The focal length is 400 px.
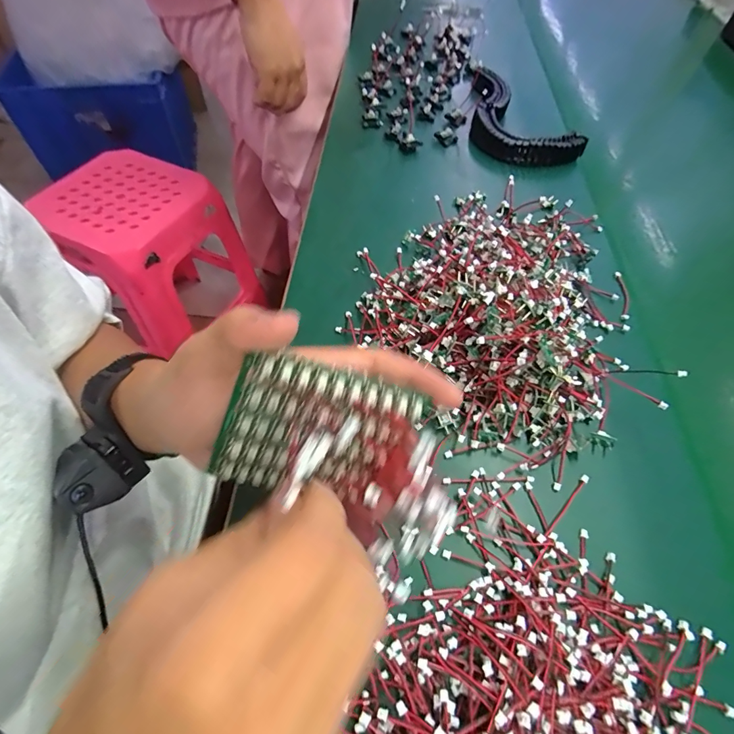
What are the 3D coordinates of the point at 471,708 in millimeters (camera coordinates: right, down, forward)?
(50, 162, 190)

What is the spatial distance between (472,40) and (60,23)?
133.3 cm

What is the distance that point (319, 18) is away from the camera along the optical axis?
57.3 cm

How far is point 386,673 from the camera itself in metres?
0.201

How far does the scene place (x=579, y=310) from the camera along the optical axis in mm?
331

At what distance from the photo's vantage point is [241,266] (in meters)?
1.001

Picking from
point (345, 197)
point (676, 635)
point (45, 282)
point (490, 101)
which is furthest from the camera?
point (490, 101)

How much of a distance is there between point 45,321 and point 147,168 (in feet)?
2.562

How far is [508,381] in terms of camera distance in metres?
0.281

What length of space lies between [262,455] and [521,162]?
1.428ft

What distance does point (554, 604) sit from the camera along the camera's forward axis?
21.3 centimetres

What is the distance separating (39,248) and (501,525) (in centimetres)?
33.6

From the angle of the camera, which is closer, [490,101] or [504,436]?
[504,436]

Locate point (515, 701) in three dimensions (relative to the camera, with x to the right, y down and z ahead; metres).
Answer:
(0.068, 0.153, 0.184)

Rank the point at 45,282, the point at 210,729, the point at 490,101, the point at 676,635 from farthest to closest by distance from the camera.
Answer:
the point at 490,101, the point at 45,282, the point at 676,635, the point at 210,729

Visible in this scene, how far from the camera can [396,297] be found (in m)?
0.324

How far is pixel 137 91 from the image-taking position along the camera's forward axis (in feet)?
4.415

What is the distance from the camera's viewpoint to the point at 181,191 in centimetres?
85.2

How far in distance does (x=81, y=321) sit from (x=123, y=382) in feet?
0.261

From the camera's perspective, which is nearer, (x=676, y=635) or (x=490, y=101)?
(x=676, y=635)

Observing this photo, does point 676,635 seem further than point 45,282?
No

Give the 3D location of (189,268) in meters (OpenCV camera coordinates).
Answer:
(-0.579, -0.323, 1.309)

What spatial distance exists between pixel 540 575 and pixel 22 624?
30.3 centimetres
